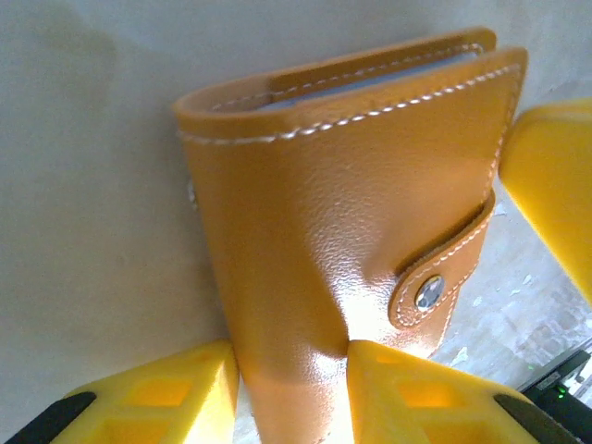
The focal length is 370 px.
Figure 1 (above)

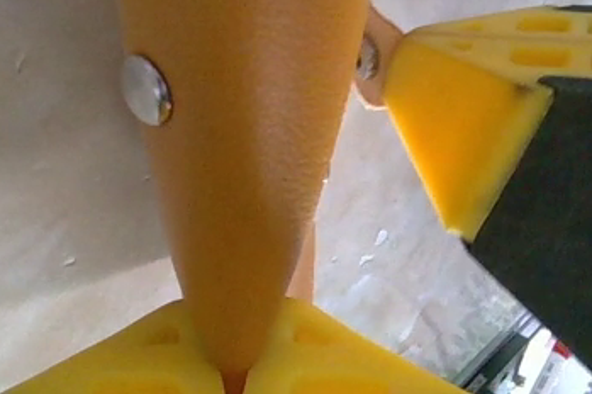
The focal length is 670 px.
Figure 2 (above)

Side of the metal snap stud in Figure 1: right.
